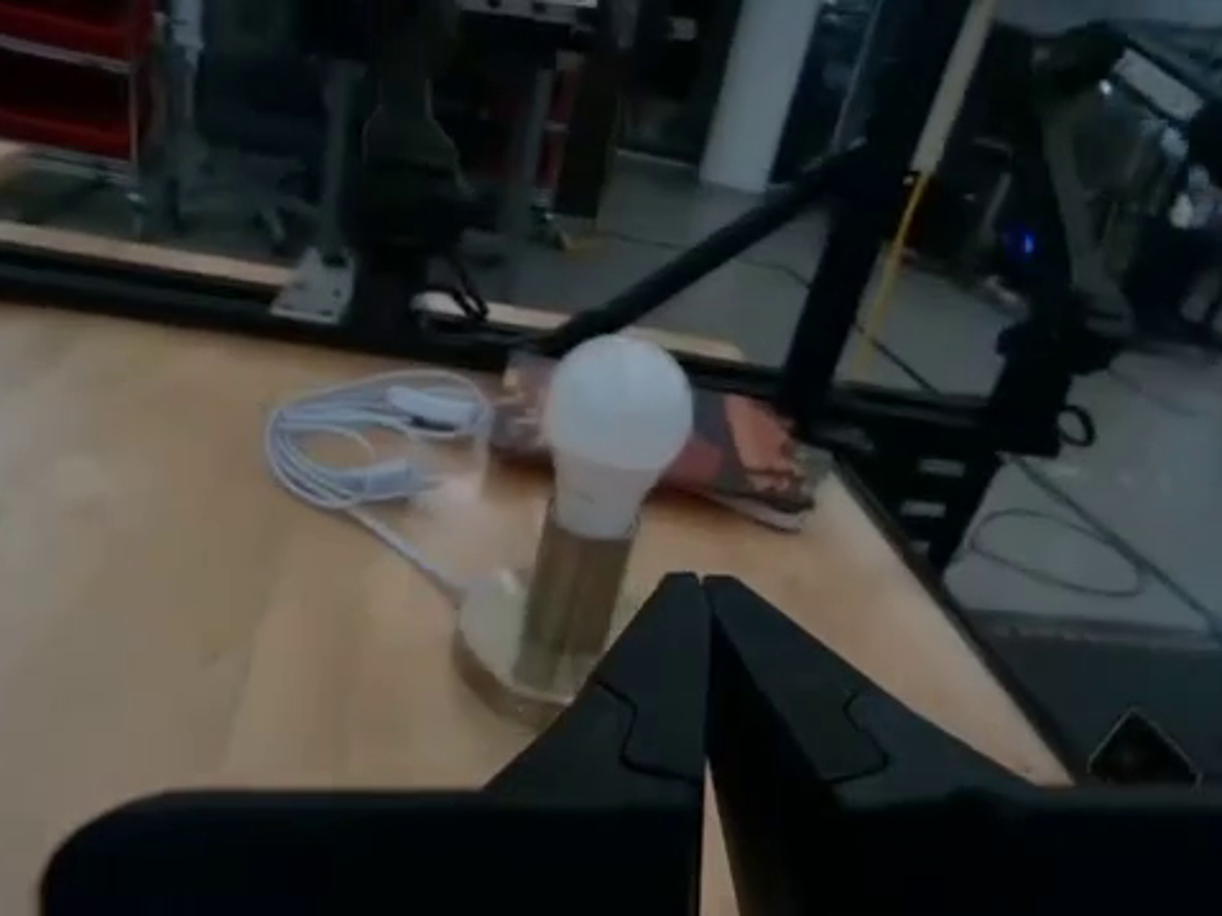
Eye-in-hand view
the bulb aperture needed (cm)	5.5
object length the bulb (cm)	8.1
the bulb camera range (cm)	31.6
